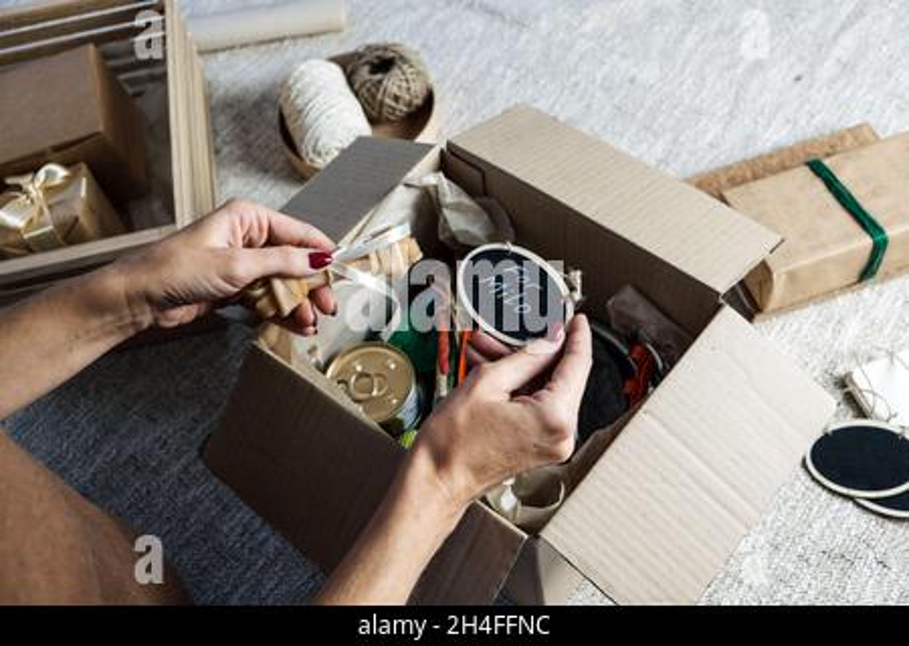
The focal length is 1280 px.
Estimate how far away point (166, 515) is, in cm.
116.9
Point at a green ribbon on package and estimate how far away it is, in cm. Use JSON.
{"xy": [857, 217], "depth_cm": 119.6}
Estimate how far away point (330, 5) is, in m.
1.490
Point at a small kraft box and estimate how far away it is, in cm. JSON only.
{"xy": [629, 465], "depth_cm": 90.5}
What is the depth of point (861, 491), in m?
1.121
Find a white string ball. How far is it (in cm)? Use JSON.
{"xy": [322, 112], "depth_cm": 129.9}
